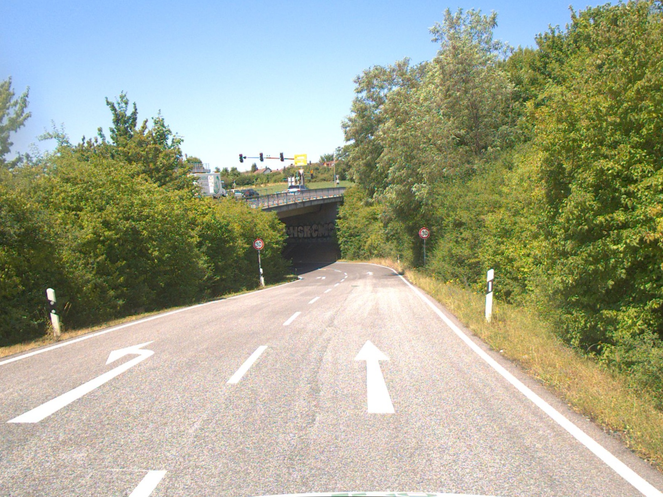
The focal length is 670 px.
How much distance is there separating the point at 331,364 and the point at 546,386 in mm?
2865

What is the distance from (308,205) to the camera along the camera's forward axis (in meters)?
65.7

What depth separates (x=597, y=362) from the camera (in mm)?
8812

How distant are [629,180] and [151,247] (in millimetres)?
14631

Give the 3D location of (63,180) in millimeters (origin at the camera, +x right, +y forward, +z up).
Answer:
(-7475, 18879, 1814)

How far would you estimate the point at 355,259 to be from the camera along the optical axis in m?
67.9

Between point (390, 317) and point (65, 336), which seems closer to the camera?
point (65, 336)

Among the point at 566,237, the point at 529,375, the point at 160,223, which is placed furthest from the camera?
the point at 160,223

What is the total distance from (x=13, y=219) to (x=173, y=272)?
10.8 m

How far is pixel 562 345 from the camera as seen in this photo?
33.4 ft

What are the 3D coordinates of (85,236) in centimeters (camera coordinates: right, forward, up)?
(-588, 1615, 28)

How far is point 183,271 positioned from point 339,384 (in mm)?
16867

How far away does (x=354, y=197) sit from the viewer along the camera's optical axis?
7722cm

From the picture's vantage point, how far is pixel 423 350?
10.1m

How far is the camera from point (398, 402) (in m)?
6.72

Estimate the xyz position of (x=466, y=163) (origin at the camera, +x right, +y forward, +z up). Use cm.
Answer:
(619, 3051, 372)

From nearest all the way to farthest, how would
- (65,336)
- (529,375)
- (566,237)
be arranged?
(529,375), (566,237), (65,336)

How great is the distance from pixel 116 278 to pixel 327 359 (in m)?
10.0

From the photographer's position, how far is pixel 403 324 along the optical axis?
13377 mm

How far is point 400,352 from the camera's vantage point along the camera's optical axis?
9.82 m

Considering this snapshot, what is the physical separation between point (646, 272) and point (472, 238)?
13882 millimetres

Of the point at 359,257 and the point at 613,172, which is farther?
the point at 359,257

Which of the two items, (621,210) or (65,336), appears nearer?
(621,210)
